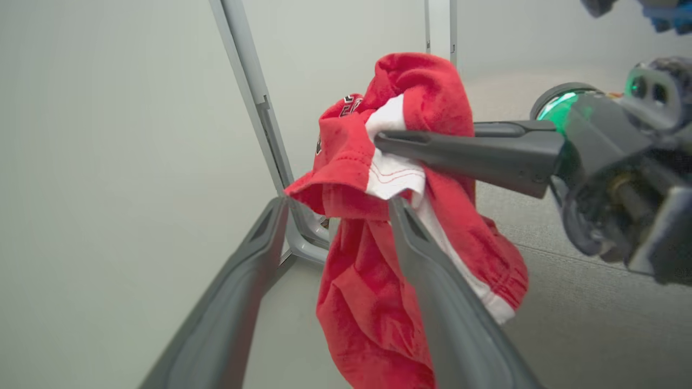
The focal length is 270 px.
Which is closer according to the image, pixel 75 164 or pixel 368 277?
pixel 368 277

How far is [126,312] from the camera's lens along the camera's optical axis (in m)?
0.455

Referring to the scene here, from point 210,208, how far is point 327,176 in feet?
1.711

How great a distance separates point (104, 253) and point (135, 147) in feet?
0.603

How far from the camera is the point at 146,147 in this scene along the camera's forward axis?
0.450 metres

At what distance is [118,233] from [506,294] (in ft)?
1.832

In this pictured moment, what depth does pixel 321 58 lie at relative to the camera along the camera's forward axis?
0.764 meters

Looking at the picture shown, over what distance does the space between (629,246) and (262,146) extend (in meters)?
0.654

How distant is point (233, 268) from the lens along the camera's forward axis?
73 mm

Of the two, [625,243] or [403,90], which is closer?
[625,243]

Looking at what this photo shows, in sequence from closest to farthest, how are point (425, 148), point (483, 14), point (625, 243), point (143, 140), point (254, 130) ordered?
point (625, 243)
point (425, 148)
point (143, 140)
point (254, 130)
point (483, 14)

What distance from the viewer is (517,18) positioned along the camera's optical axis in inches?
39.61

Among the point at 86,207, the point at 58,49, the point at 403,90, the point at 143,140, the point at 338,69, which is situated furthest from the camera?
the point at 338,69

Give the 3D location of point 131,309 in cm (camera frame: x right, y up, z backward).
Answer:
(-39.1, -22.3, -46.1)

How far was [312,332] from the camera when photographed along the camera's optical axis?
62.3cm

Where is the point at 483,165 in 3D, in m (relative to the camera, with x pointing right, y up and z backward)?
(0.059, 0.010, -0.114)

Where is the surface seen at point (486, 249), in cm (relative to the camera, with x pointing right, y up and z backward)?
(6.1, -2.7, -11.3)

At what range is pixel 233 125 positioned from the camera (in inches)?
22.75

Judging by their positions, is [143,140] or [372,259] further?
[143,140]

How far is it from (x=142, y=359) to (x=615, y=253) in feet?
2.302

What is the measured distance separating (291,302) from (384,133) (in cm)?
68.7

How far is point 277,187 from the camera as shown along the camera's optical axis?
0.706 m

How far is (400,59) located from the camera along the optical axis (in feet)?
0.500
